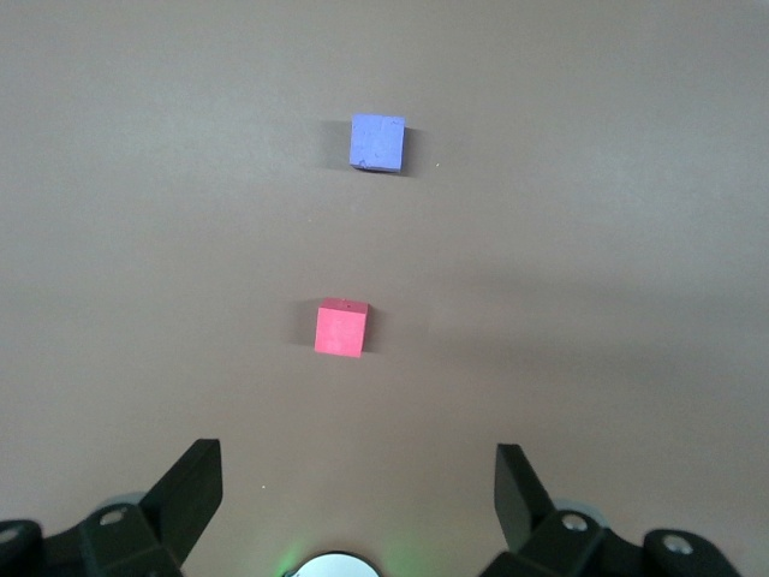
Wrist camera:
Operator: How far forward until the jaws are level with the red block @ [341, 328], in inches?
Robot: 17 in
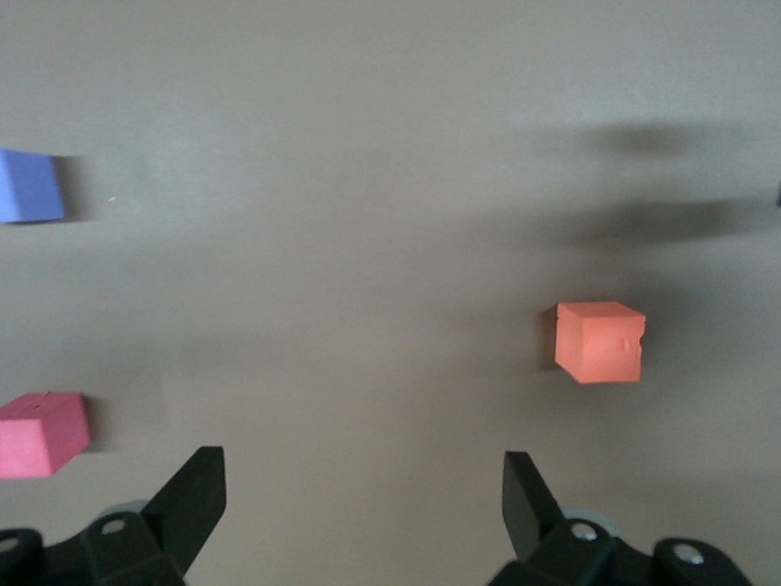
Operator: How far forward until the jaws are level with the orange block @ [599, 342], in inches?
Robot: 10 in
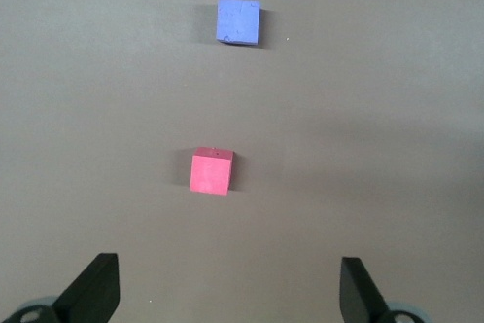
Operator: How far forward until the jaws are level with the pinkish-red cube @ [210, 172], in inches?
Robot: 17 in
